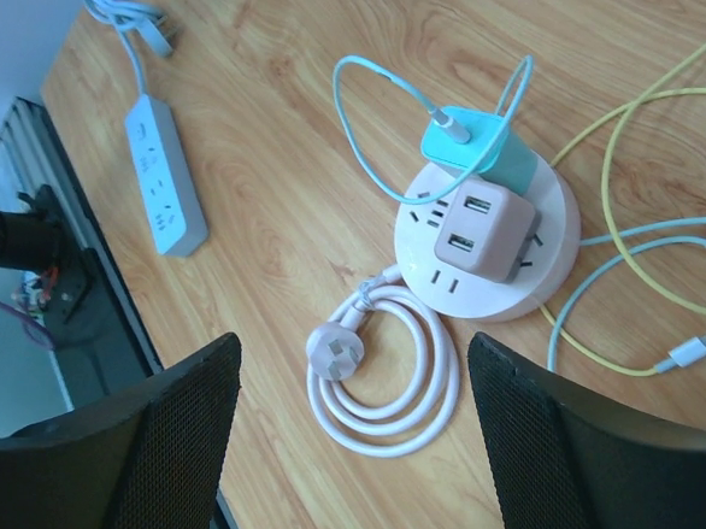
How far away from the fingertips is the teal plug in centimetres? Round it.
12 cm
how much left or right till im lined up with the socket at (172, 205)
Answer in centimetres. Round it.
left: 16 cm
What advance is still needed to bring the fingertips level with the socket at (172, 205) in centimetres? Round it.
24 cm
